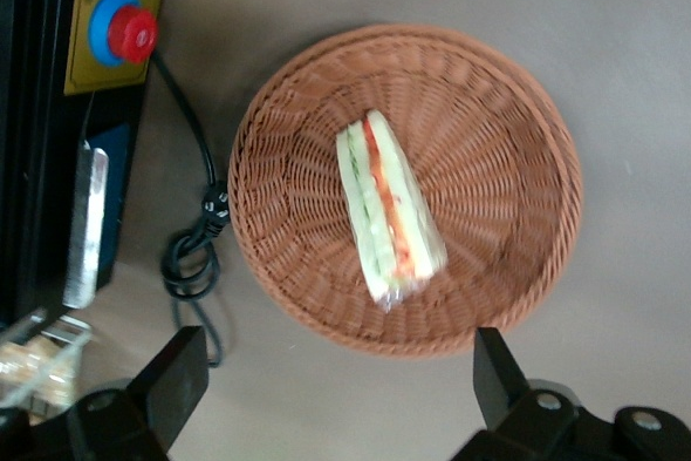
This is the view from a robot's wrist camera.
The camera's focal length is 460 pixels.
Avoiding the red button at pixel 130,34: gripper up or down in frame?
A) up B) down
B

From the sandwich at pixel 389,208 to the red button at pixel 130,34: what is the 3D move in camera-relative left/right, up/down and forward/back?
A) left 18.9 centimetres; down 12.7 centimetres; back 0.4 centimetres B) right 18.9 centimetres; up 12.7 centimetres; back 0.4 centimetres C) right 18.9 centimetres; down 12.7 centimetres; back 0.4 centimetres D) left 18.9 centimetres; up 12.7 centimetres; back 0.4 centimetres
D

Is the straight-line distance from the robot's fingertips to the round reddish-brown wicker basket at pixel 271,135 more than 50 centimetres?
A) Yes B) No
B

